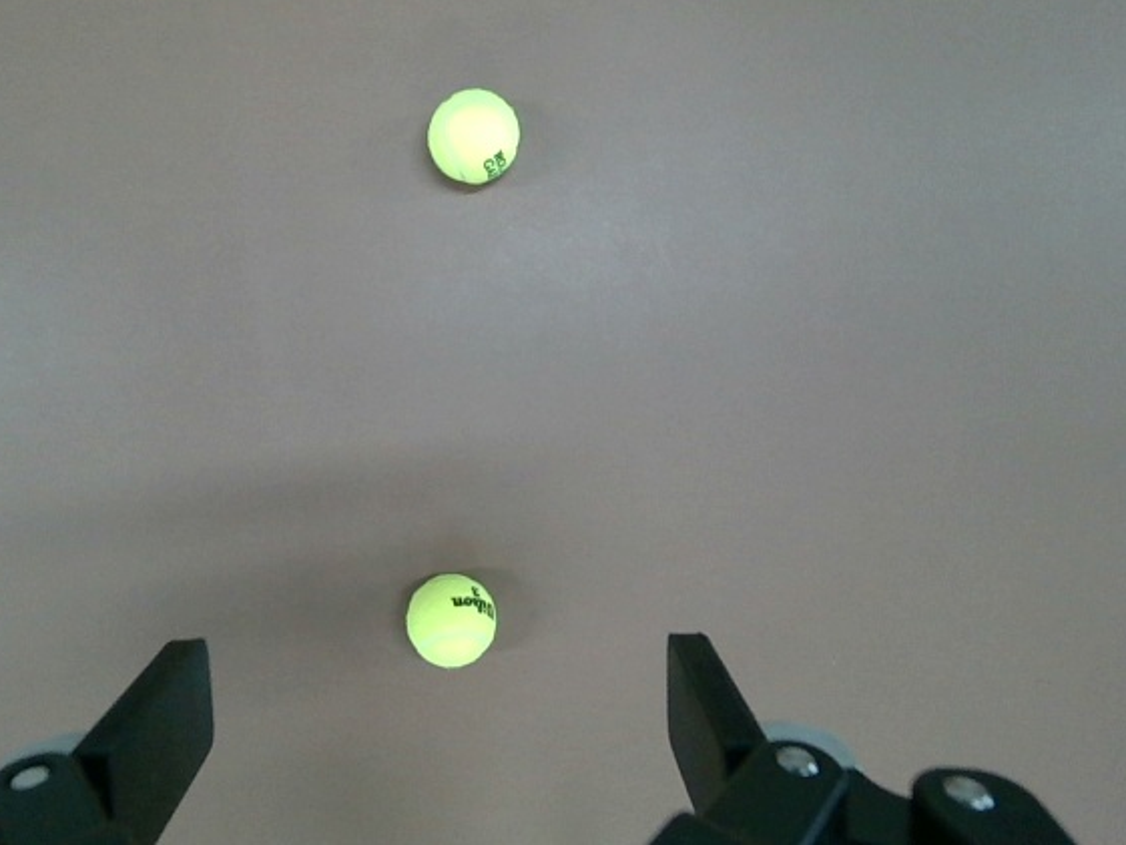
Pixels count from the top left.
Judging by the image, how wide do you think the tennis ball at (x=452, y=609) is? Around 6.5 centimeters.
